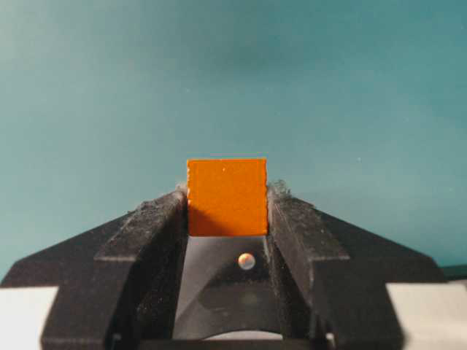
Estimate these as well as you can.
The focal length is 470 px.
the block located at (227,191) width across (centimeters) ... 2.5
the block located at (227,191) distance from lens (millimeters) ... 150
